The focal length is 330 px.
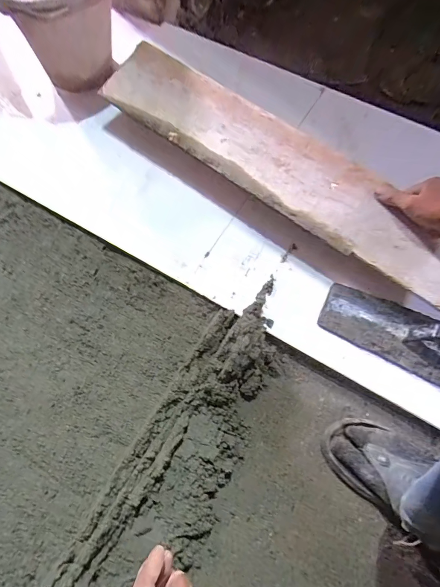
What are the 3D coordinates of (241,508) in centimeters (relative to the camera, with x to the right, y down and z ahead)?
(3.4, 34.1, 46.9)

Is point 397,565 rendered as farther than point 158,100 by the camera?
No

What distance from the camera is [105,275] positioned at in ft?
2.070

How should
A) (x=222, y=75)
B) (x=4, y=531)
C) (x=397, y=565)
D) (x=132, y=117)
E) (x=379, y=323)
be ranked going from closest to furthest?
(x=4, y=531)
(x=397, y=565)
(x=379, y=323)
(x=132, y=117)
(x=222, y=75)

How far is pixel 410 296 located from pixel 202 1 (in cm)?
103.2

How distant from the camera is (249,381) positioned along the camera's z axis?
55.7 cm

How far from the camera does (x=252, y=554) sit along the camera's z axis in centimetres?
43.7

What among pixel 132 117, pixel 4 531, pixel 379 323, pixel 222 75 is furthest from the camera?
pixel 222 75

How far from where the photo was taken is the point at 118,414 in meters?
0.501

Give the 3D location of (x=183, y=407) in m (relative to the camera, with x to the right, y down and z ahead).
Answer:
(-0.061, 0.187, 0.499)

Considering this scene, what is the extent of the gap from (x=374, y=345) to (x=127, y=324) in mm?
433

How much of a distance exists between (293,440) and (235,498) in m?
0.137

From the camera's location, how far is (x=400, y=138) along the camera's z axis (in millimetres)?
872

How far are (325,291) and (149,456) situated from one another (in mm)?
419

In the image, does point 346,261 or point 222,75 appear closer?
point 346,261

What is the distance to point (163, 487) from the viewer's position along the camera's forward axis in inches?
17.54

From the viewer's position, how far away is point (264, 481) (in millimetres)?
495

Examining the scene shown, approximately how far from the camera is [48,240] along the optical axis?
2.154 feet

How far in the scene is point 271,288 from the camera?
62.4 centimetres

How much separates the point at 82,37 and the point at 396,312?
32.41 inches

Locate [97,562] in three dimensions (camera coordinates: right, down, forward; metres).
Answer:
(-0.174, 0.384, 0.388)

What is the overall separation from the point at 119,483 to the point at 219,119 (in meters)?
0.695
